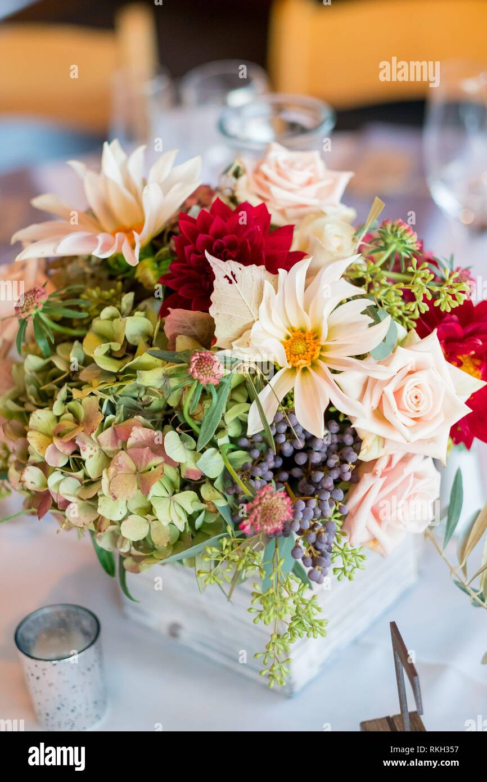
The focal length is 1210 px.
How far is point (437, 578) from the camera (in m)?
0.879
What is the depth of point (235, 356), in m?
0.663
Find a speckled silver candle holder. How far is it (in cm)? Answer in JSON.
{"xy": [63, 667], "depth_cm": 74.4}
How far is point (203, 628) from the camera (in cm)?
81.6
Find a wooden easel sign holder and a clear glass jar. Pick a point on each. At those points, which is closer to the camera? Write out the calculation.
Wooden easel sign holder: pixel (414, 678), depth ≈ 70.2 cm
Clear glass jar: pixel (276, 124), depth ≈ 106.0 cm
Depths: 70.2 < 106.0
Answer: wooden easel sign holder
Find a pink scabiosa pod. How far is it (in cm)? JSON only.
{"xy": [266, 512], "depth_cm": 66.6}
